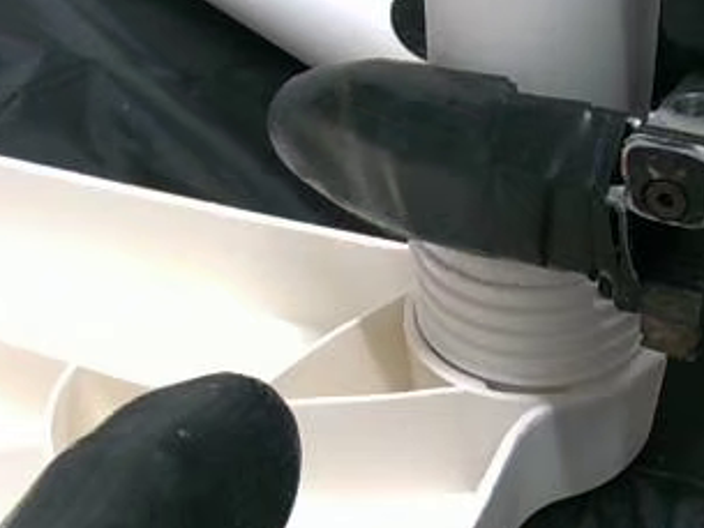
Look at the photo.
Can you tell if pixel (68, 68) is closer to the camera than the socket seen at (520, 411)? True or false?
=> False
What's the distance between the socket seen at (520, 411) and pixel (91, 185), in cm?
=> 13.3 cm or so.
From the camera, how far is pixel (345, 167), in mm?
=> The camera is 155 mm from pixel (345, 167).
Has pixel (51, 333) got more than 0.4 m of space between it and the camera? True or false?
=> False
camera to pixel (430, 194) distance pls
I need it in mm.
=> Looks like 142 mm.
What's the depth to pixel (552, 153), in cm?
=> Approximately 12.5 cm.
